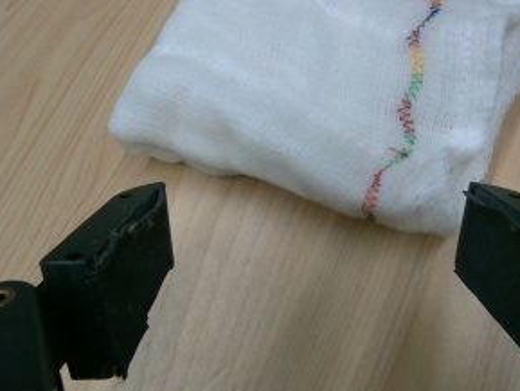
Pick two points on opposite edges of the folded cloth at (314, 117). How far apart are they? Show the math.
True size ~ 15.0 cm
Endpoints: (112, 117), (504, 117)
Size in the image = 504 - 112 = 392 px
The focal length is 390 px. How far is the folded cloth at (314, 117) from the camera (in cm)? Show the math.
Distance = focal length * true size / size in the image = 390 * 15.0 / 392 = 14.9 cm
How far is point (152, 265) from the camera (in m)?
0.090
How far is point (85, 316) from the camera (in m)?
0.071
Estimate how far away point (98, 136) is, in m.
0.188
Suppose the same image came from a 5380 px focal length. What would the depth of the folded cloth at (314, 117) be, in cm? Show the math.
Distance = focal length * true size / size in the image = 5380 * 15.0 / 392 = 205.9 cm
